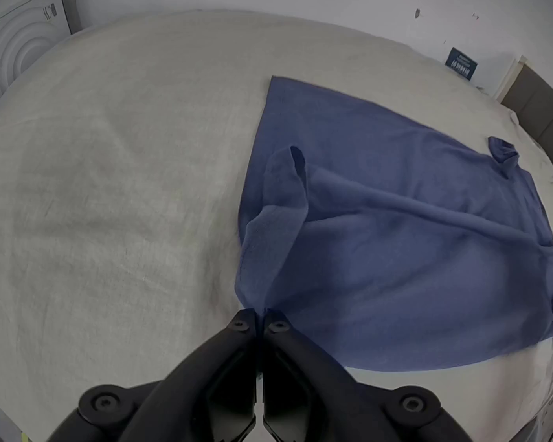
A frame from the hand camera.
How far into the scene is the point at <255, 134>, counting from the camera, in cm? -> 20 centimetres
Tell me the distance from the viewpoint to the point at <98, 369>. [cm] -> 10 centimetres
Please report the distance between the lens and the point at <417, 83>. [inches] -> 15 inches
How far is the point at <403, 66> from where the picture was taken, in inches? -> 16 inches
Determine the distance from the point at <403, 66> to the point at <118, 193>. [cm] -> 64 centimetres
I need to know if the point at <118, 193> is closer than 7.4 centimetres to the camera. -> No
